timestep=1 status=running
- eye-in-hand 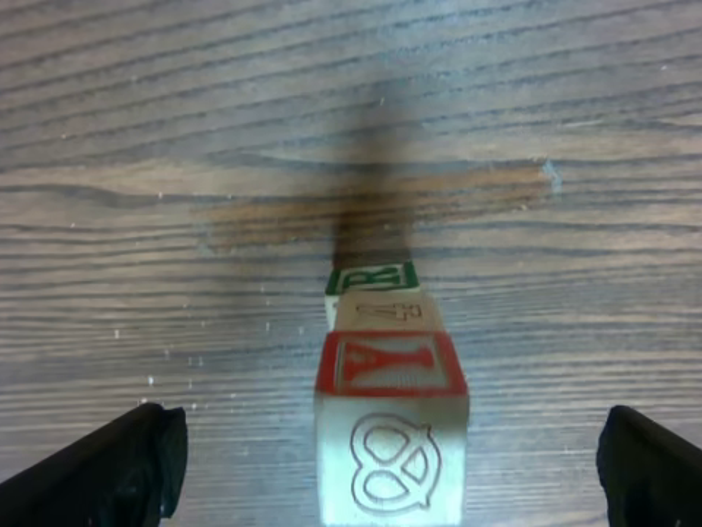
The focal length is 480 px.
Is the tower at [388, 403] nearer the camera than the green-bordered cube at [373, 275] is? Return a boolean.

True

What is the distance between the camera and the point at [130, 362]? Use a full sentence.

From the viewpoint of this photo, the point at [130, 362] is 19.1 cm away.

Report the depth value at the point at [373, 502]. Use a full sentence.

The camera sees the point at [373, 502] at a depth of 9.3 cm.

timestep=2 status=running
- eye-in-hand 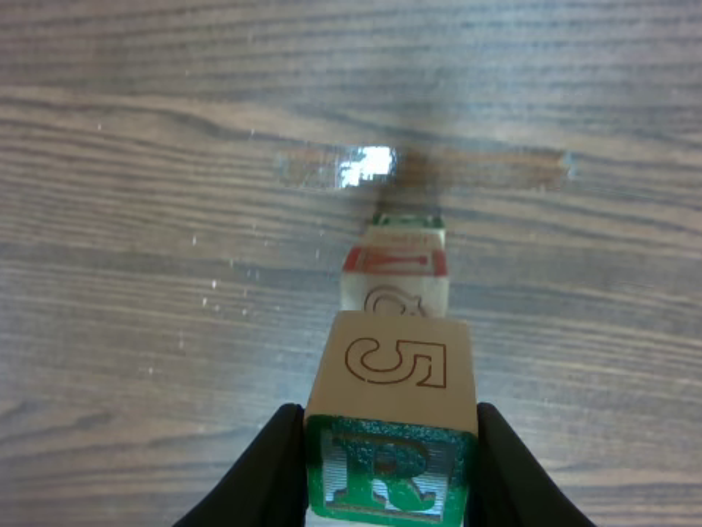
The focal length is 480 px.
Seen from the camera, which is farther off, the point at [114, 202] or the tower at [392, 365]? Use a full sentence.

Between the point at [114, 202] and the tower at [392, 365], the more distant from the lens is the point at [114, 202].

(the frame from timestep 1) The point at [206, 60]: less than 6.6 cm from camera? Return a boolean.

False

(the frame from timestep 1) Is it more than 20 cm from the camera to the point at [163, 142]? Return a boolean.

False

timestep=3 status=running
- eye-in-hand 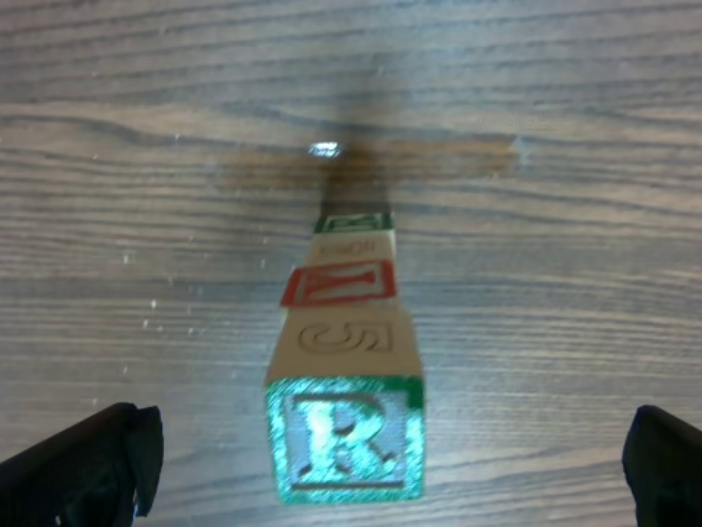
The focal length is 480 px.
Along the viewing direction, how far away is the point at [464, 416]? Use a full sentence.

From the viewpoint of this photo, the point at [464, 416] is 23.1 cm away.

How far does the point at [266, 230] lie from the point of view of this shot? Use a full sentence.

Looking through the camera, the point at [266, 230] is about 20.4 cm away.

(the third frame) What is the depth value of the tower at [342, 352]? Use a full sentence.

The range from the camera to the tower at [342, 352] is 9.5 cm.

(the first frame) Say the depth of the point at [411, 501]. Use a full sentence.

The estimated depth of the point at [411, 501] from the camera is 9.3 cm.

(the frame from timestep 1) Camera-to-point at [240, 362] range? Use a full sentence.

The estimated depth of the point at [240, 362] from the camera is 18.9 cm.

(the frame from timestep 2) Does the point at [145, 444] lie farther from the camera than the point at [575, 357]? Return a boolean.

True

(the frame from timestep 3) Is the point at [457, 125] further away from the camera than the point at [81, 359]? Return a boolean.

False

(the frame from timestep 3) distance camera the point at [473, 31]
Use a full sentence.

The camera is separated from the point at [473, 31] by 17.6 cm.

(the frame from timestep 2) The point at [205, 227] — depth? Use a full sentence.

From where the picture was taken, the point at [205, 227] is about 22.7 cm away.

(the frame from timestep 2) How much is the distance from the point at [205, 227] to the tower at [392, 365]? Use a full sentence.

Measured point to point, the point at [205, 227] and the tower at [392, 365] are 16.0 cm apart.

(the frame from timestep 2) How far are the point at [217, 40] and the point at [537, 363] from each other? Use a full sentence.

Taking depth into account, the point at [217, 40] and the point at [537, 363] are 20.6 cm apart.

